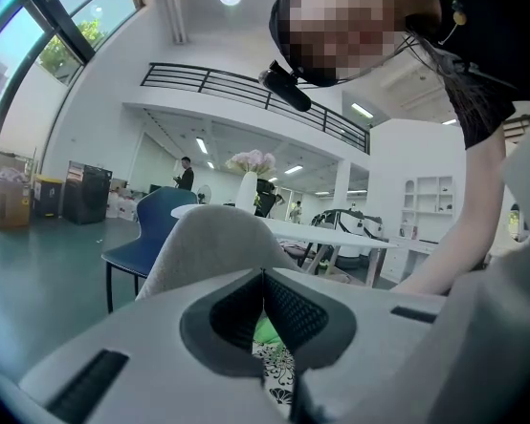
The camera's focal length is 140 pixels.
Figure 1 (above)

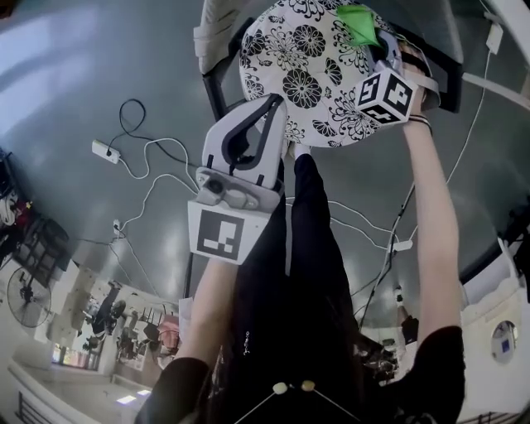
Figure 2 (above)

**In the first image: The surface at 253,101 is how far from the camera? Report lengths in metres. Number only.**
2.52

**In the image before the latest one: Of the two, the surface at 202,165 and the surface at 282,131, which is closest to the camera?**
surface at 282,131

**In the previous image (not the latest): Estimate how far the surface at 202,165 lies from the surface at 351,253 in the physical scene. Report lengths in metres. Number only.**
6.09

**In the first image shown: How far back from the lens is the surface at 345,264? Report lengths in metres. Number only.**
2.21

